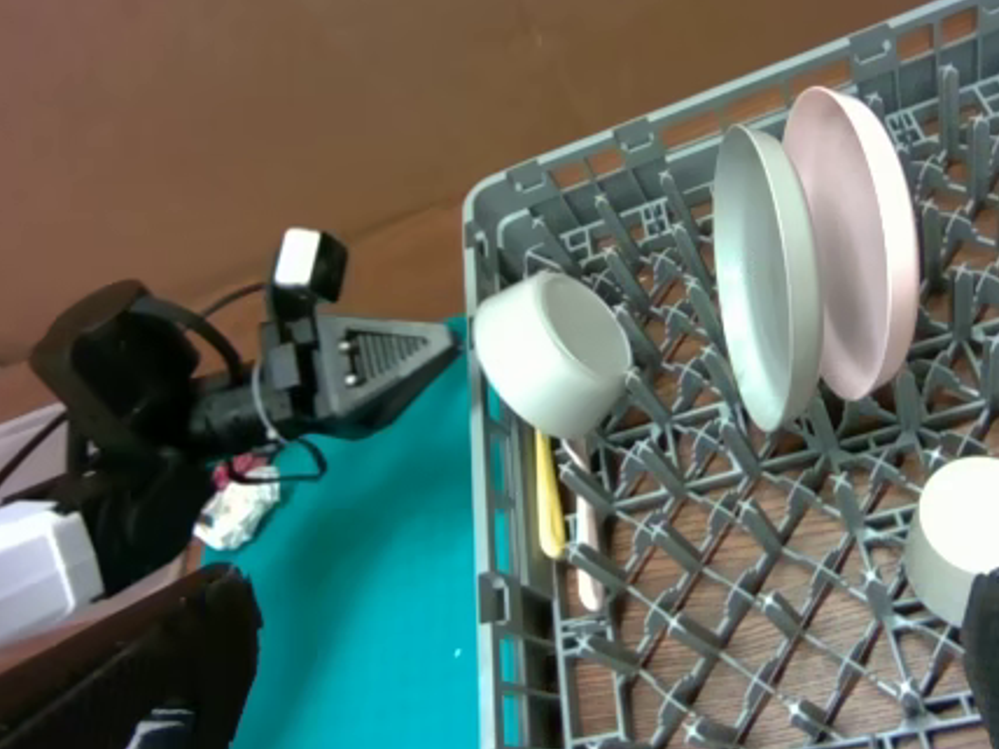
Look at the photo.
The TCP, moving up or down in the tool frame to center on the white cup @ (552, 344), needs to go 12.0 centimetres down.
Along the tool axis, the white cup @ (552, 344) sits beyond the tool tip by 32.3 centimetres.
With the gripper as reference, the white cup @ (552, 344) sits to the left.
